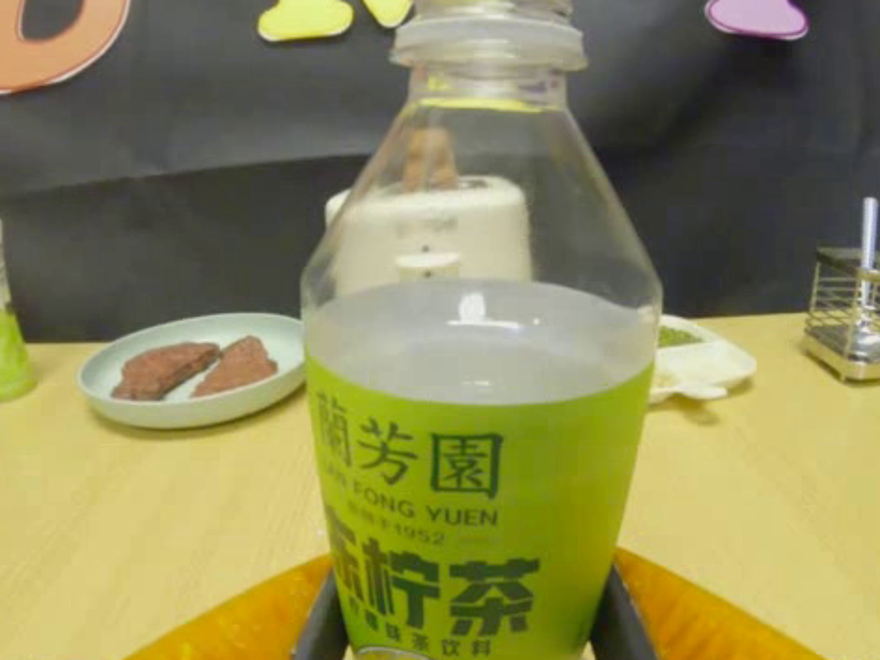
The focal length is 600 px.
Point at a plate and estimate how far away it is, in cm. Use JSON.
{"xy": [181, 411], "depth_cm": 35.8}
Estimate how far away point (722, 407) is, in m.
0.398
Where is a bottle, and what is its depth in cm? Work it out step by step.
Location: (480, 280)
Edge pixels: (308, 373), (653, 351)
Span in pixels = √((653 − 308)² + (373 − 351)²) = 346 px
Real span ≈ 5.2 cm
Depth = focal length × real span / span in pixels = 600 × 5.2 / 346 = 9.0 cm
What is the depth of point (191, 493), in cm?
29.7
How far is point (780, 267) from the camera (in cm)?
72.7
